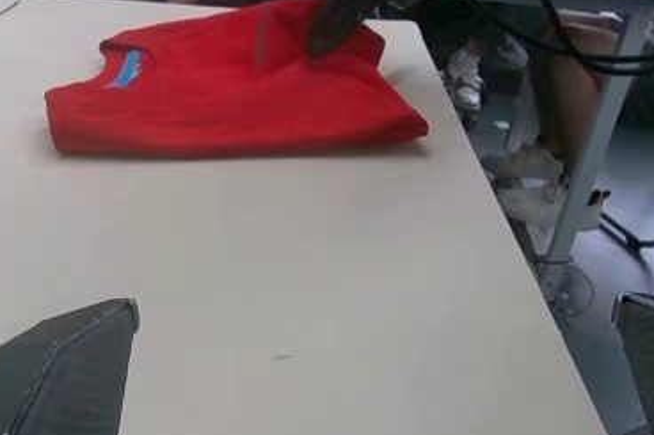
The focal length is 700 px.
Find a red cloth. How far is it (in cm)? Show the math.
Position in the image: (224, 84)
Opposite edges: (46, 97), (375, 68)
Size in pixels = sqrt((375 - 46)^2 + (97 - 68)^2) = 330 px
Actual size ≈ 21.5 cm
Depth = focal length * actual size / size in pixels = 700 * 21.5 / 330 = 45.6 cm
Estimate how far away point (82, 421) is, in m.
0.078
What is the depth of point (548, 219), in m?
1.361
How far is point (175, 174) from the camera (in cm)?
37.8
